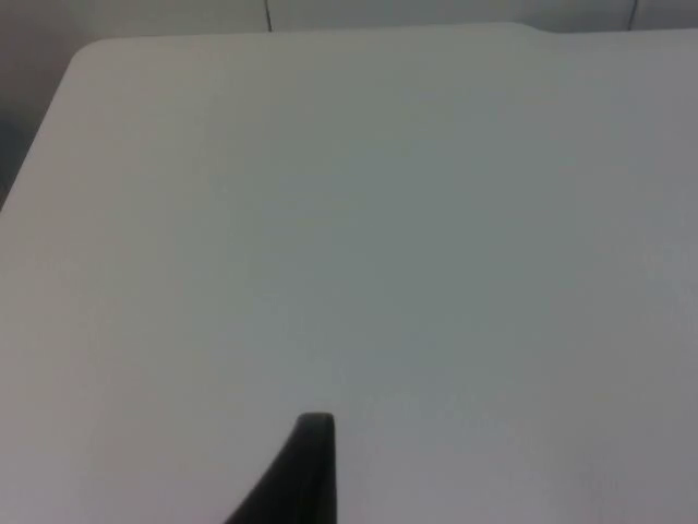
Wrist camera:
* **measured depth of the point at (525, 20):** 738 millimetres
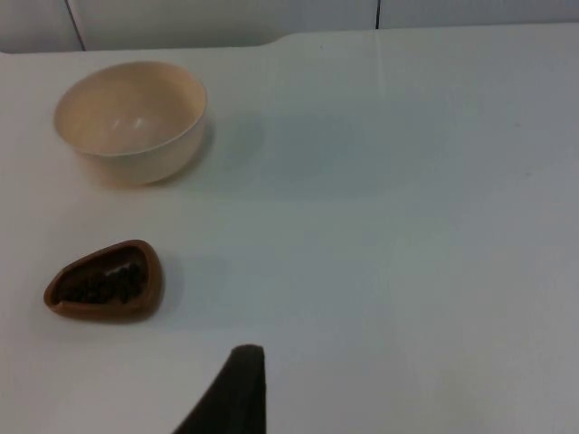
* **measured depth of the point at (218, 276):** 483 millimetres
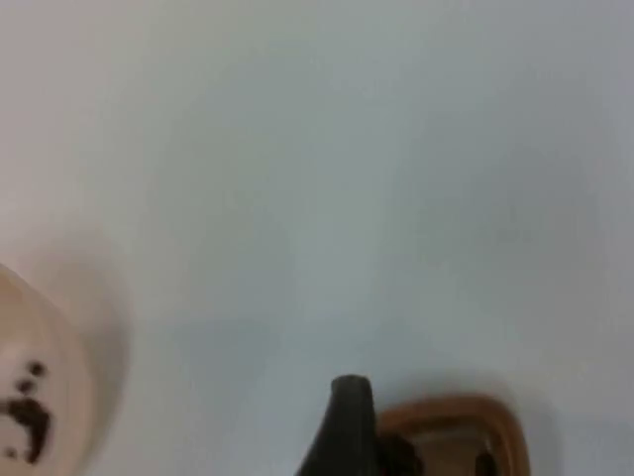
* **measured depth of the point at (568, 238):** 334 millimetres
